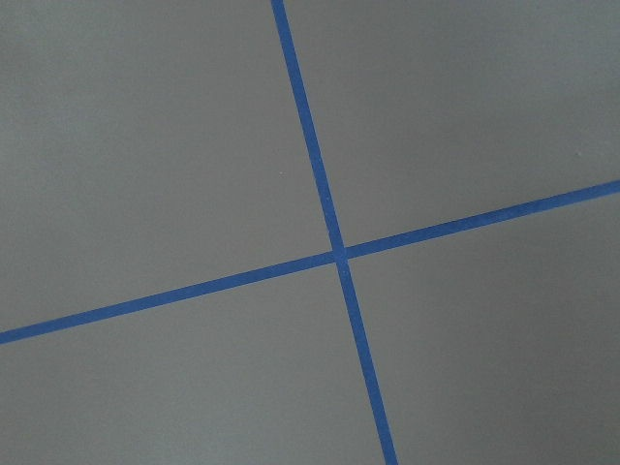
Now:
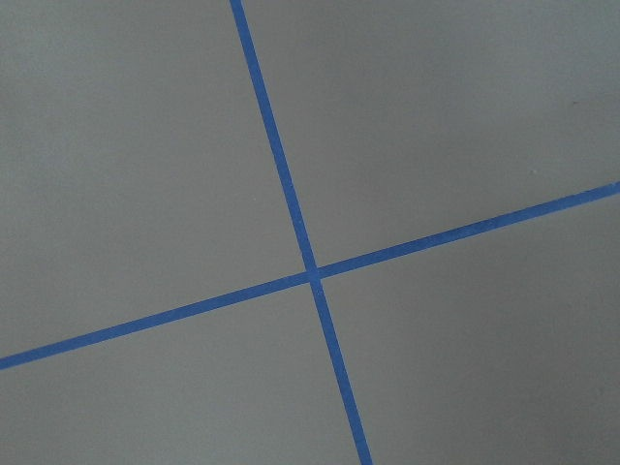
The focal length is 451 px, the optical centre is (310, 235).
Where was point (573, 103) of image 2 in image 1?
out of view
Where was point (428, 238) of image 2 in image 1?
[463, 220]
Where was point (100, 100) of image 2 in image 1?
[117, 60]
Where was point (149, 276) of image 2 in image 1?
[166, 250]
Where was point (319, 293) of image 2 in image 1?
[345, 273]
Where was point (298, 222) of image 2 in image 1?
[326, 198]
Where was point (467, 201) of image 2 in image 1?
[506, 183]
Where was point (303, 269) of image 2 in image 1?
[329, 249]
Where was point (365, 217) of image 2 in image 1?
[397, 195]
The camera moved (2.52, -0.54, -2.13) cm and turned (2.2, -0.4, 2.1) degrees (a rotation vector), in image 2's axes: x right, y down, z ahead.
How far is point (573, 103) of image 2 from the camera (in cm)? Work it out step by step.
In image 1: out of view, so can't triangulate
Depth by eye ~ 38.2 cm
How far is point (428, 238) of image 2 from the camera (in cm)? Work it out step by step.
In image 1: (463, 220)
Lens distortion: small
With the camera's turn undone = (463, 220) rotated by (-2.2, 0.4, -2.1) degrees = (466, 232)
Shift in x = 466 - 428 = 38 px
Pixels from centre = 466 - 310 = 156 px
Depth = (focal length * move right - pixels from centre * move ahead) / shift = (451 * 2.52 - 156 * (-2.13)) / 38 = (1136.52 - (-332.28)) / 38 = 1468.8 / 38 = 38.7 cm
